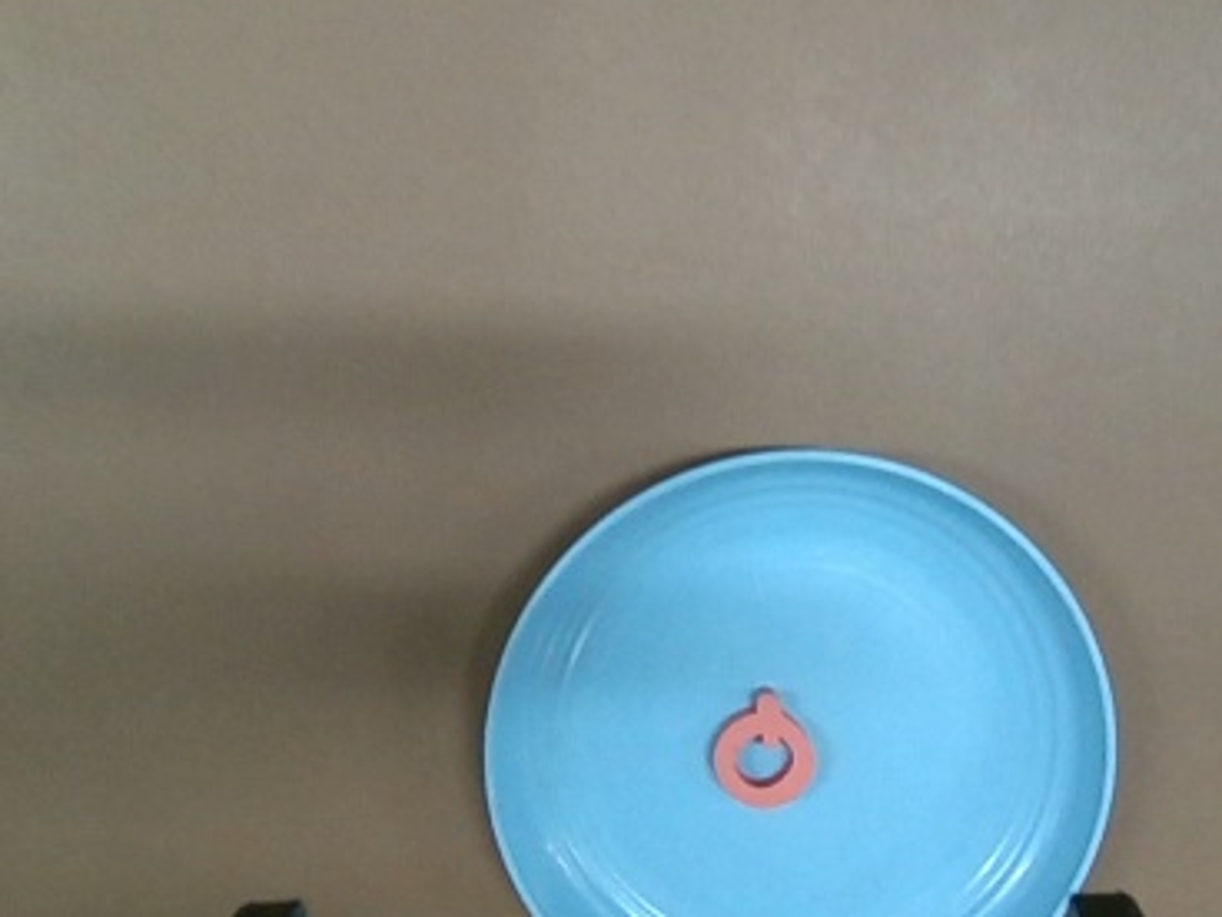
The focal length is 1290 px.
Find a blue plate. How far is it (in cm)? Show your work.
Position in the image: (818, 888)
Endpoints: (486, 752), (1114, 752)
Apparent span = 1114 - 486 = 628 px
Actual span ≈ 19.6 cm
Distance from the camera = focal length * actual span / apparent span = 1290 * 19.6 / 628 = 40.3 cm
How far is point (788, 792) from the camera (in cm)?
41.6
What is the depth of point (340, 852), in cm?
42.3
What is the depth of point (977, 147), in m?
0.401
